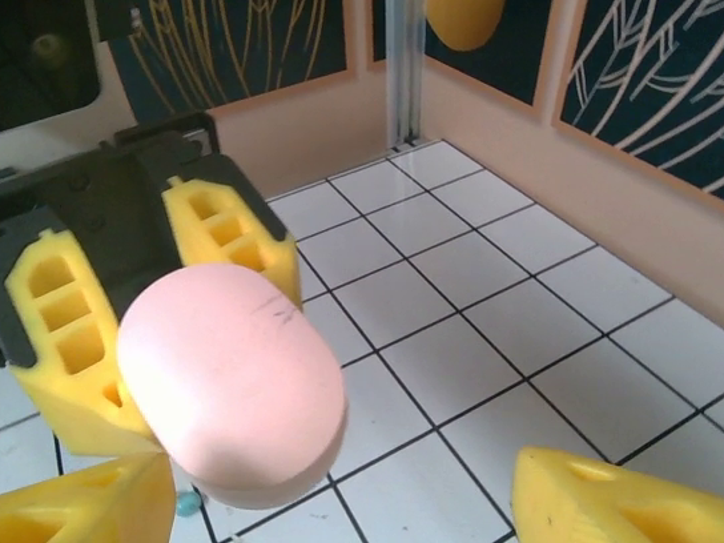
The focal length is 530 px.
* **the case @ column 232, row 379 sideways distance from gripper:** 2 centimeters left
* **vertical aim offset for the case @ column 232, row 379, gripper frame:** 1 centimeter up
